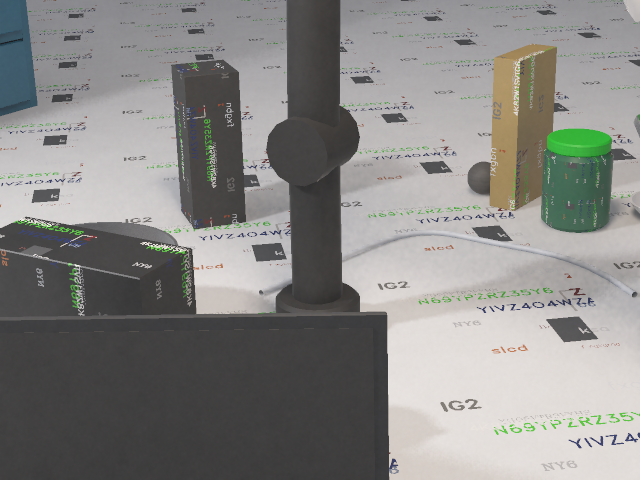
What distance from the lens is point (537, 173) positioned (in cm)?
151.8

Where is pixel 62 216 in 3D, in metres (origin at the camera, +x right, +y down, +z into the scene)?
(-0.328, -0.030, 1.509)

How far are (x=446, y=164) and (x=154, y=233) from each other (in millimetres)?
604

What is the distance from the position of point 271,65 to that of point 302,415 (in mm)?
1601

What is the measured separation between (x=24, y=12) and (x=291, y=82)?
103.3cm

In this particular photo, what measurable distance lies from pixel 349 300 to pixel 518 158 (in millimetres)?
409

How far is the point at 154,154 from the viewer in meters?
1.75

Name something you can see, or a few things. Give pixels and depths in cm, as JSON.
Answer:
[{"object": "jar", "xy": [577, 180], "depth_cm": 138.5}]

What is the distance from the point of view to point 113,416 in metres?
0.75

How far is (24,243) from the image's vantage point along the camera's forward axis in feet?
2.75

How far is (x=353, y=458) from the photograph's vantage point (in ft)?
2.46

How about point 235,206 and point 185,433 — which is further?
point 235,206

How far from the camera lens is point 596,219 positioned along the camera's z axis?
4.613 ft

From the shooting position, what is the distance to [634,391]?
1049 millimetres

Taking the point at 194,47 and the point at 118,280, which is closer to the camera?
the point at 118,280

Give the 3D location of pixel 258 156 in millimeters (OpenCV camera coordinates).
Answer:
(-90, -122, 1732)

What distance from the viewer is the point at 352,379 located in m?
0.75
